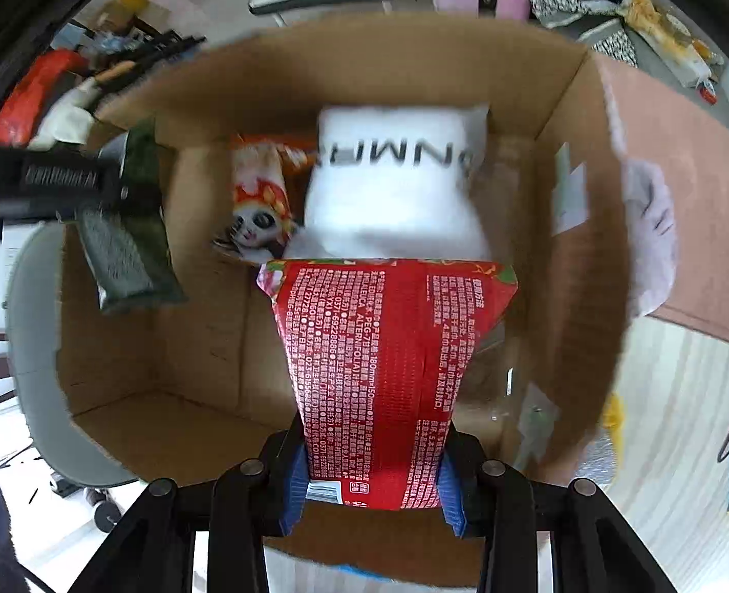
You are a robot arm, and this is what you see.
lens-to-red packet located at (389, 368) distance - 8 centimetres.
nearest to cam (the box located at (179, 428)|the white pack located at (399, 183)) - The white pack.
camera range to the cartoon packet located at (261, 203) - 18 centimetres.
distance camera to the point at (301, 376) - 9 centimetres.
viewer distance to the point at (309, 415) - 9 centimetres.
